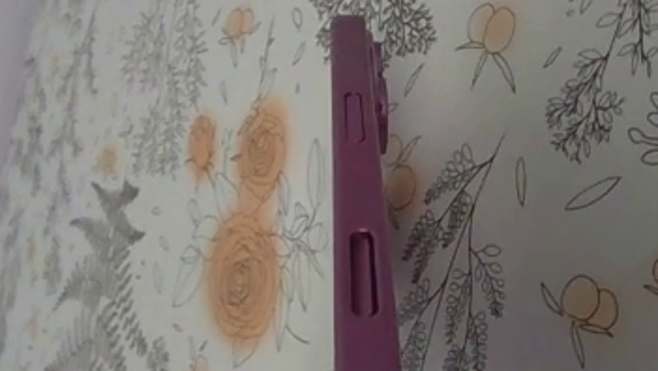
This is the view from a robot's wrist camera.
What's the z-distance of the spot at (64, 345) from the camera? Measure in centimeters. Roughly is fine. 37 centimeters
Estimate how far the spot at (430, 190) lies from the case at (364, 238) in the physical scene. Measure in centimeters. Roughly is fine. 10 centimeters
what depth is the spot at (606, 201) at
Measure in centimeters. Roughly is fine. 16 centimeters
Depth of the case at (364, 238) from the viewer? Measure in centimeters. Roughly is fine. 10 centimeters
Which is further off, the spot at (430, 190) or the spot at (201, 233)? The spot at (201, 233)
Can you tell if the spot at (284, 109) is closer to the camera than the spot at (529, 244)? No
